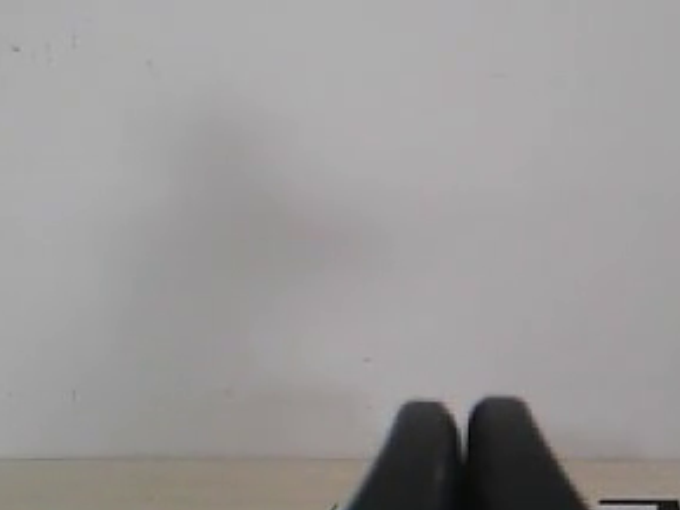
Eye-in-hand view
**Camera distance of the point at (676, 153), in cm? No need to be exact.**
approx. 65 cm

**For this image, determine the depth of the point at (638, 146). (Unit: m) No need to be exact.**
approx. 0.65 m

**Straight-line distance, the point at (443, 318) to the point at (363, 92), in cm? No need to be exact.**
approx. 15 cm

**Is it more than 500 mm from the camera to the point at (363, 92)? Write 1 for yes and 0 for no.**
1

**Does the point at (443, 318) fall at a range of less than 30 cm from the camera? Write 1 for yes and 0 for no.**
0

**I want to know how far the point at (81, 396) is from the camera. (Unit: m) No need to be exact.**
approx. 0.82 m

